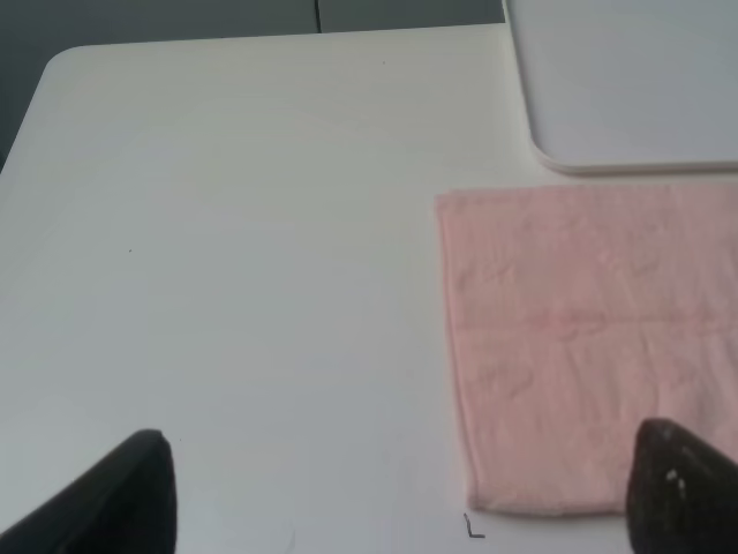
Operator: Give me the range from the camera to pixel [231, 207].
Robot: 506 mm
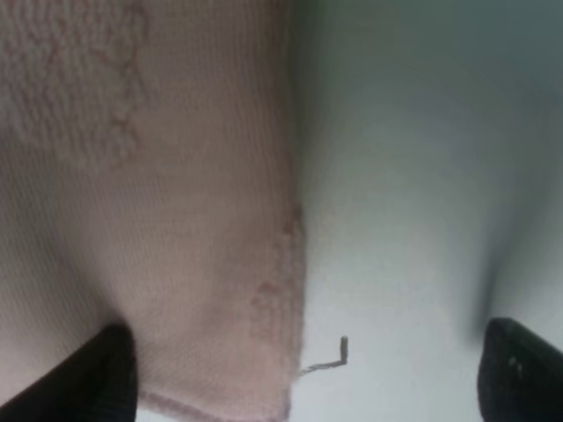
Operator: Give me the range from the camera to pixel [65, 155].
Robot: 98 mm
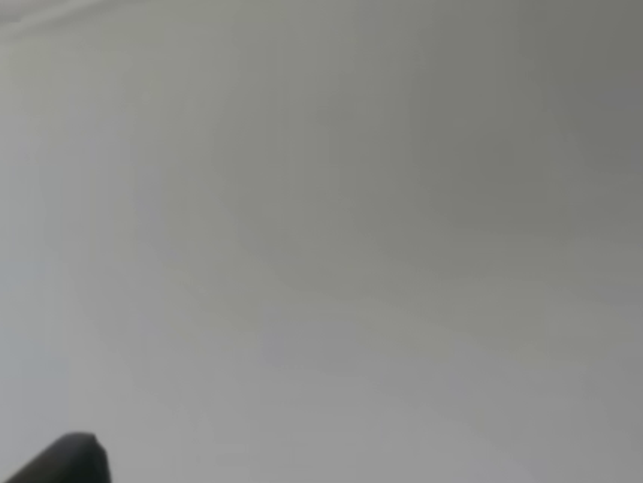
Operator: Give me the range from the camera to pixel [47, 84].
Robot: 189 mm
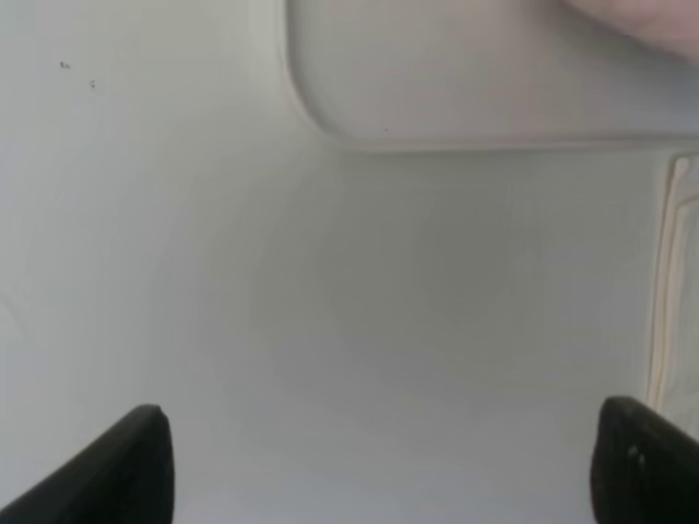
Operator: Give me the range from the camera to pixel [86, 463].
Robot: 88 mm
